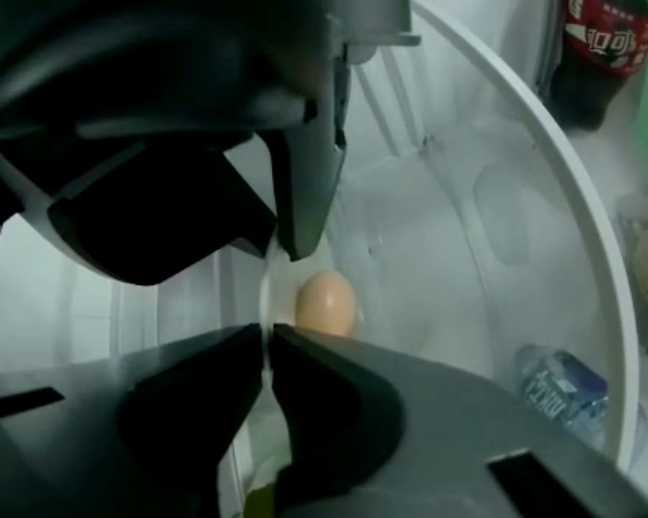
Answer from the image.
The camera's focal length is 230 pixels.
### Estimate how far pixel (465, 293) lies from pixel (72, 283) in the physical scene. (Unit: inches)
They're about 18.1 inches apart.

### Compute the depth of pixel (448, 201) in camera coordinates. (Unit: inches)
12.9 inches.

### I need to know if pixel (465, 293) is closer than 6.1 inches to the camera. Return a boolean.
False

